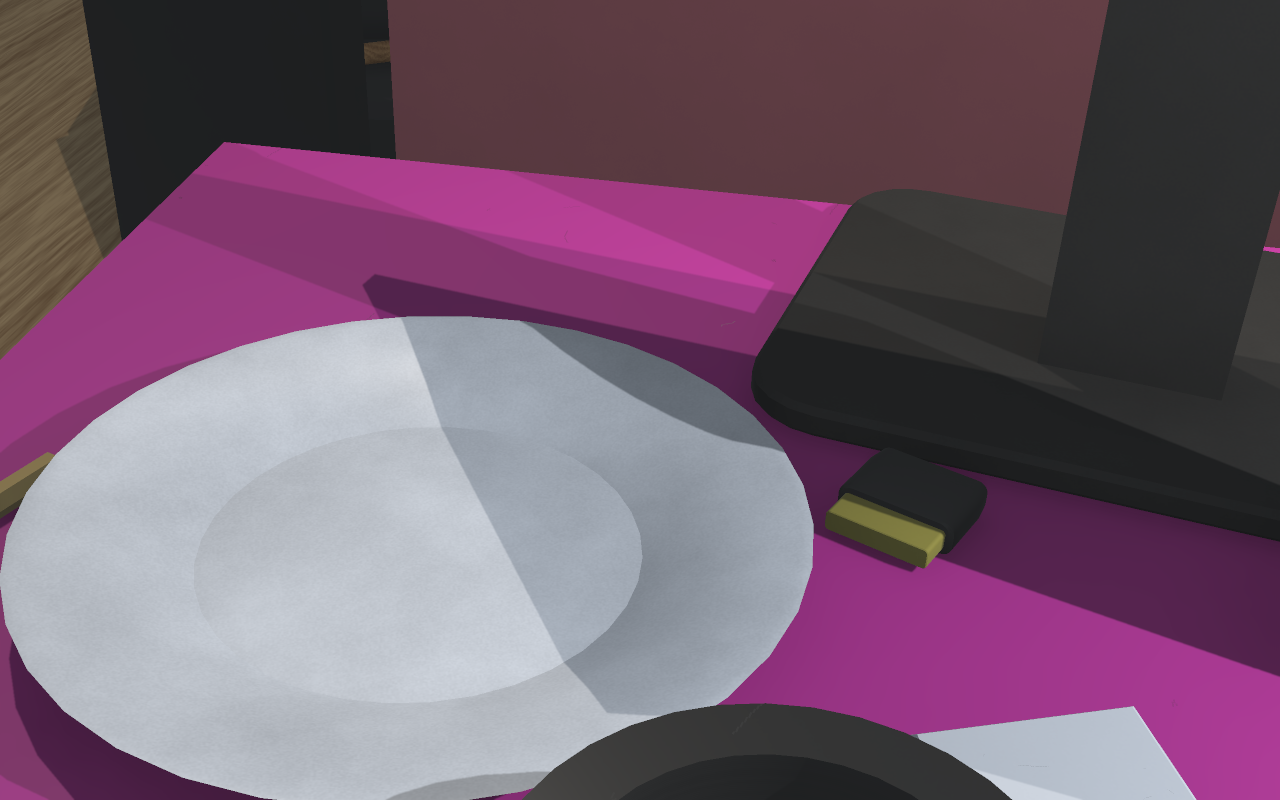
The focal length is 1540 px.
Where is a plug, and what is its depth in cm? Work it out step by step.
Location: (906, 507)
Endpoints: (846, 481), (967, 531)
Size in the image = √((967 - 846)² + (531 - 481)²) = 131 px
Actual size ≈ 3.5 cm
Distance from the camera = focal length · actual size / size in the image = 1540 · 3.5 / 131 = 41.1 cm
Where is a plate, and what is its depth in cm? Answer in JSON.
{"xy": [404, 558], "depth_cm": 39.7}
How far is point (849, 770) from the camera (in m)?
0.28
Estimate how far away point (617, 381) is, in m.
0.46
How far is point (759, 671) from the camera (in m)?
0.37
